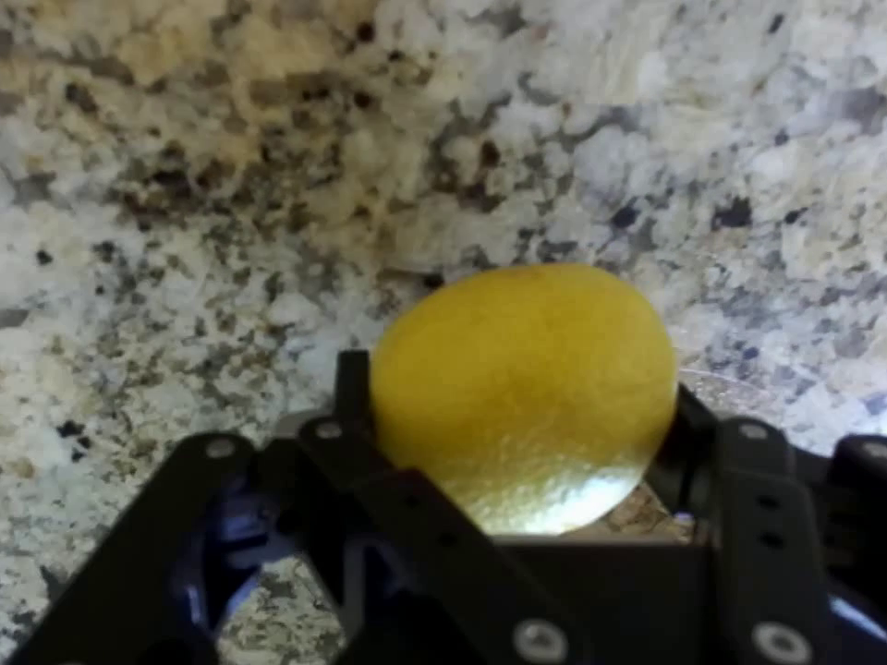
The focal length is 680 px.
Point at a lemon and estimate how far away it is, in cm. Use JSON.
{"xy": [521, 379], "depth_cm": 11.8}
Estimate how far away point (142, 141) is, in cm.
16.2
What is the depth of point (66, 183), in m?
0.166
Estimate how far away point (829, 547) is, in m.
0.116
